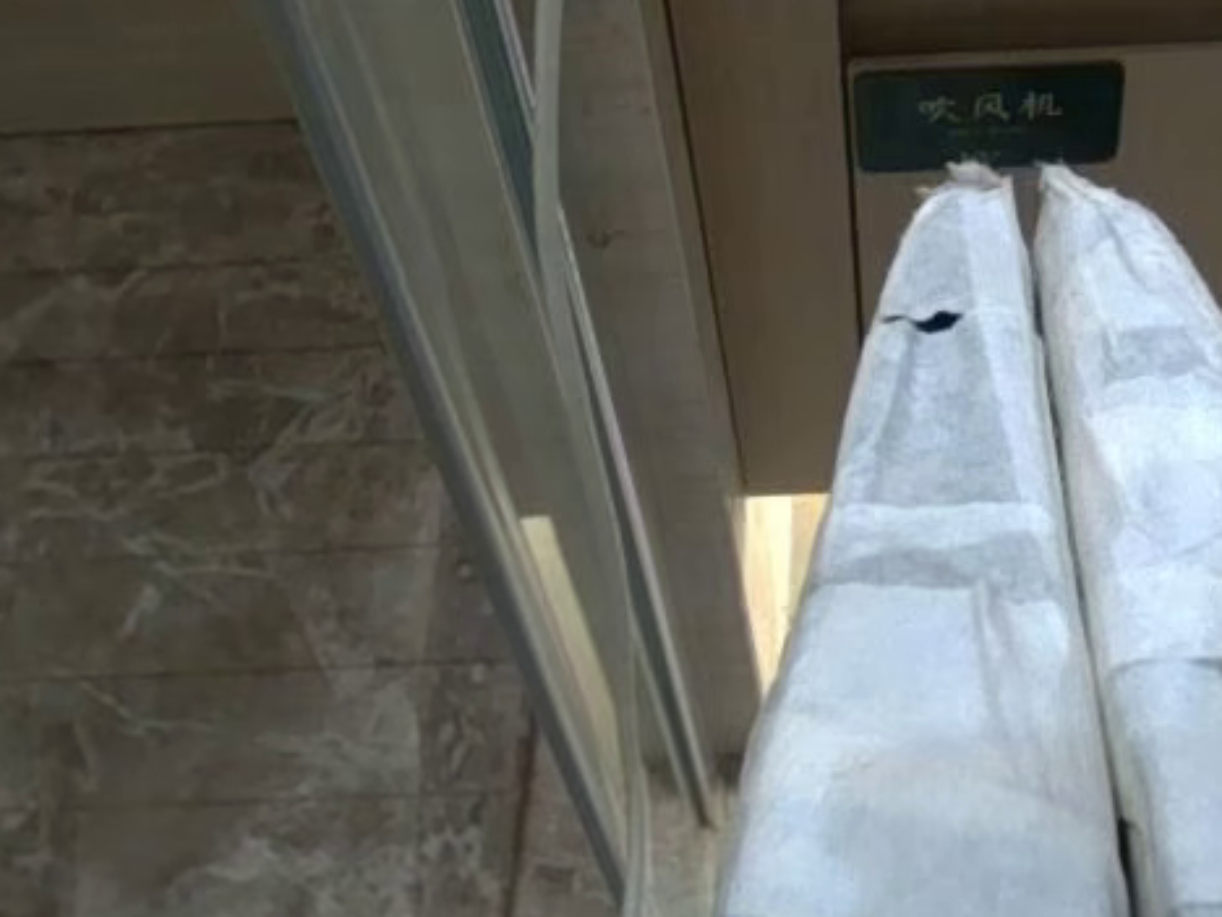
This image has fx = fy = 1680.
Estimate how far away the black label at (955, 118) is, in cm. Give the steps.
Real size: about 10.1 cm
Endpoints: (850, 122), (1122, 114)
Size in the image = sqrt((1122 - 850)^2 + (122 - 114)^2) = 272 px
Distance = focal length * real size / size in the image = 1680 * 10.1 / 272 = 62.4 cm
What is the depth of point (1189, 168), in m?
0.65
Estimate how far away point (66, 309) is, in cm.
112.4
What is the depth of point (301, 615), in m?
0.96
